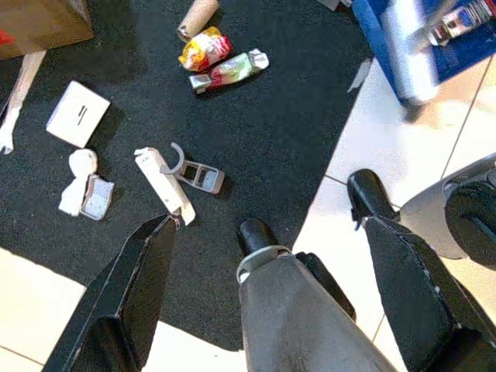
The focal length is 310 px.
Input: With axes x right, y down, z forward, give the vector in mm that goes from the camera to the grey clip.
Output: -95, -22, 613
